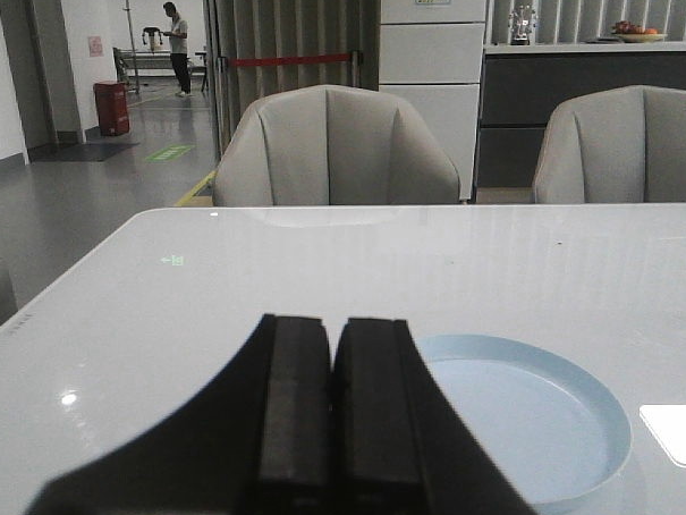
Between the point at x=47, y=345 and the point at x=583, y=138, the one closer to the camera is the point at x=47, y=345.
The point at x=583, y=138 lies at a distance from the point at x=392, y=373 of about 42.3 inches.
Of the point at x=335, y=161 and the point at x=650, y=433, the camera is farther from the point at x=335, y=161.
